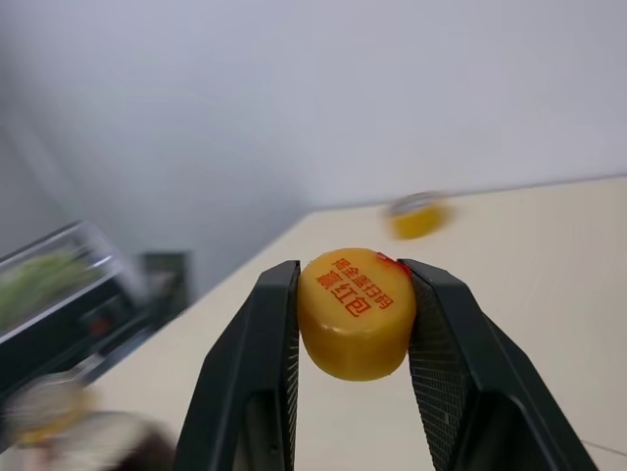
- Seen from the camera, which is farther off, point (379, 263) or point (254, 133)?
- Point (254, 133)
- depth from camera for point (455, 386)
I need it in m.
- Approximately 0.065m
- Depth check: is point (301, 310) in front of point (451, 356) from the camera's point of view? (yes/no)
- No
- Length of the straight line joining point (254, 133) and point (379, 263) in m?
- Approximately 0.865m
- What's the depth of point (527, 371) in this frame in m?
- Approximately 0.062m
